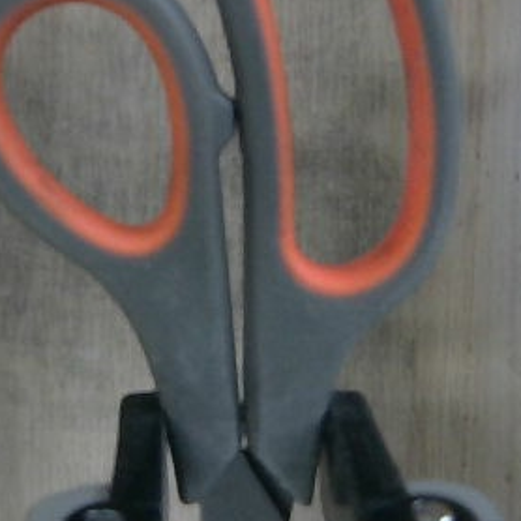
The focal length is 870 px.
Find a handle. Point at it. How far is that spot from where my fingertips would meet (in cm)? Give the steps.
Where the fingertips would meet: pixel (243, 449), depth ≈ 16.0 cm
Handle: pixel (310, 306), depth ≈ 13.9 cm
Forward = object depth - fingertip depth = 13.9 - 16.0 = -2.1 cm
Right of the fingertips ≈ 0.9 cm
Down from the fingertips ≈ -3.1 cm
Total distance = √(forward² + right² + down²) = √((-2.1)² + 0.9² + (-3.1)²) = 3.9 cm
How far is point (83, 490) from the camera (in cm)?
21.8
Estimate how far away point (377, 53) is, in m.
0.222
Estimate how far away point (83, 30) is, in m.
0.219
